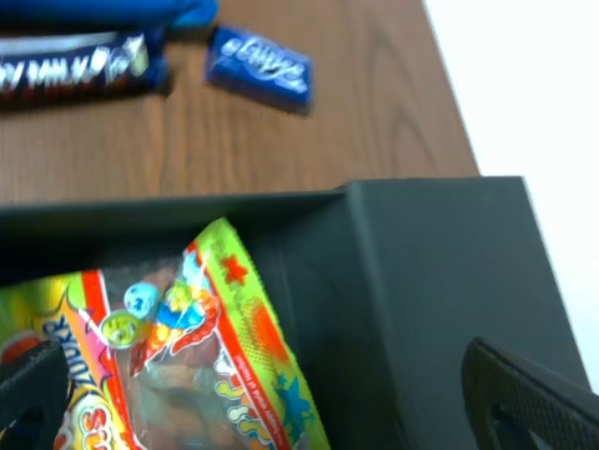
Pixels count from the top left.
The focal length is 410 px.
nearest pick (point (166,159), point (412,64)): Point (166,159)
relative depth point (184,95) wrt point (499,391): 18.4 cm
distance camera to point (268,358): 22.9 cm
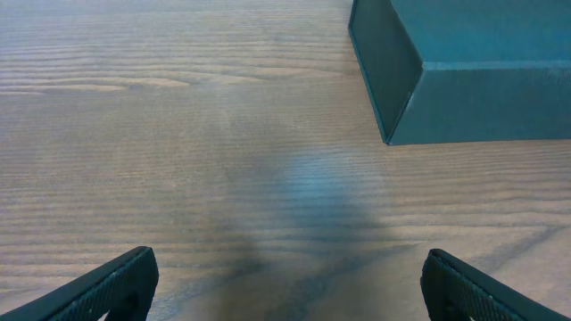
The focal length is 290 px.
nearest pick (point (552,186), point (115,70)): Point (552,186)
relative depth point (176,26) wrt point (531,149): 9.3 cm
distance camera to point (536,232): 21.1 cm
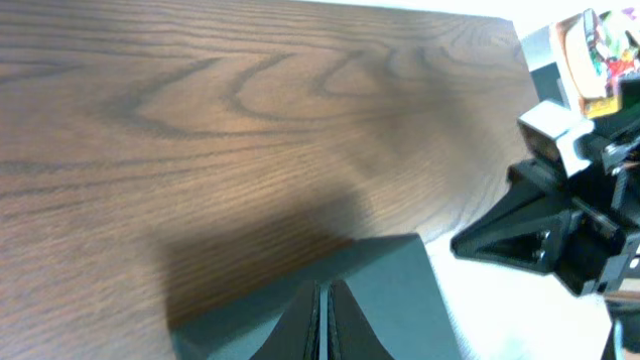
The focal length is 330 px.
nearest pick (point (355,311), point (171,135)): Point (355,311)
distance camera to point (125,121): 24.8 cm
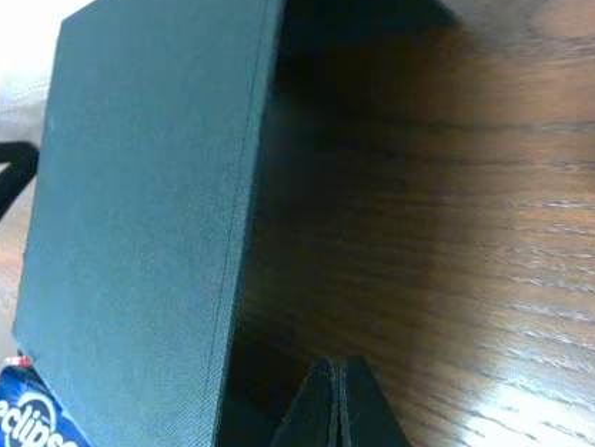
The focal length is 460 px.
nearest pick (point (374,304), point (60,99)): Point (374,304)
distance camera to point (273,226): 23.7 cm
